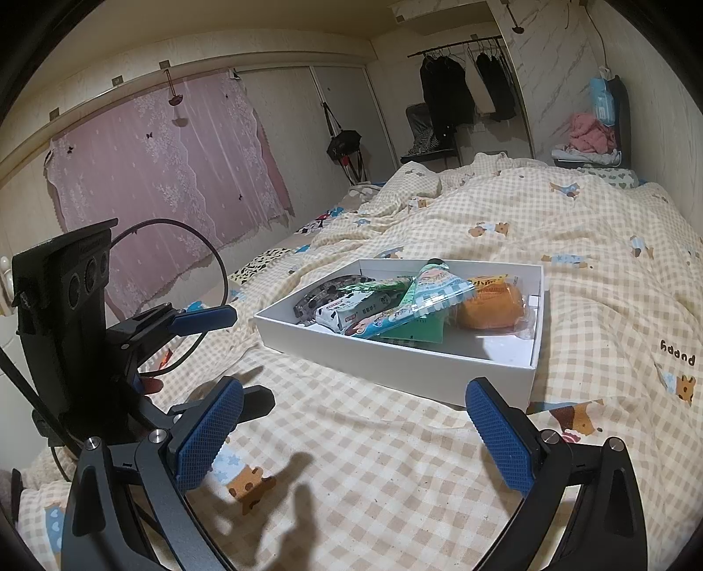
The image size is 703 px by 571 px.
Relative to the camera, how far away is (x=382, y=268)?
391 mm

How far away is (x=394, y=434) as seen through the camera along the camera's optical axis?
15.7cm

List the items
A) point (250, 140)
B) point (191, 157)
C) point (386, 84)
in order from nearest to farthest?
point (191, 157), point (250, 140), point (386, 84)

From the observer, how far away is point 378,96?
7.699 ft

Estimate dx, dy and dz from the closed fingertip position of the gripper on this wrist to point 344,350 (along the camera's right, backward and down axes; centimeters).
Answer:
(-0.8, -7.3, 0.1)

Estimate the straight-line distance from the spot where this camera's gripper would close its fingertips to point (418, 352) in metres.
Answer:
0.049

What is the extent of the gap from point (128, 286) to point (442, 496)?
1.626m

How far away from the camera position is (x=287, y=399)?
0.193 metres

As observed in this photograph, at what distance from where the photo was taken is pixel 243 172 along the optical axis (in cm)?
152.2

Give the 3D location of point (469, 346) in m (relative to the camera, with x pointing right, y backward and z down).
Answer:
(0.098, -0.213, 0.039)

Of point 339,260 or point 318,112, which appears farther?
point 318,112

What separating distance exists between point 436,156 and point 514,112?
2.785 ft

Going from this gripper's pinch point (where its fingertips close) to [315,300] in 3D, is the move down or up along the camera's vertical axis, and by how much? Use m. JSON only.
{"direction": "up", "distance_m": 0.037}

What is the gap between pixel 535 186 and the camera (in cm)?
42.5

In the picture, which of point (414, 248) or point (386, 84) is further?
point (386, 84)

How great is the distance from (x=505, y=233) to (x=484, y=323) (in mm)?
293

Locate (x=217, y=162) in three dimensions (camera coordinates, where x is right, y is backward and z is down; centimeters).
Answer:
(-84.8, -137.6, -86.0)

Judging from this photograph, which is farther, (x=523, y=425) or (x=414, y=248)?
(x=414, y=248)

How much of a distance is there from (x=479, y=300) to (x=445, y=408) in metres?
0.101

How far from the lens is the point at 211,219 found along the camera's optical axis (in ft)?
4.689

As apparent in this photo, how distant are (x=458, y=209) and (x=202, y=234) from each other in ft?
4.759

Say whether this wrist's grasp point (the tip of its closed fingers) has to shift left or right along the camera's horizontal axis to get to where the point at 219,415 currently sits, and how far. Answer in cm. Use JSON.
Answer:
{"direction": "left", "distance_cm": 4.7}

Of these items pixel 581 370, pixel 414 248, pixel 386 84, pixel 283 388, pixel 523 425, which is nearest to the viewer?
pixel 523 425

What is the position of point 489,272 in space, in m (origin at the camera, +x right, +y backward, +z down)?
(0.160, -0.292, -0.034)

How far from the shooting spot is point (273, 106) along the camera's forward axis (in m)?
1.568

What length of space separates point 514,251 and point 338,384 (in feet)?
1.030

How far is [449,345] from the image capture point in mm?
221
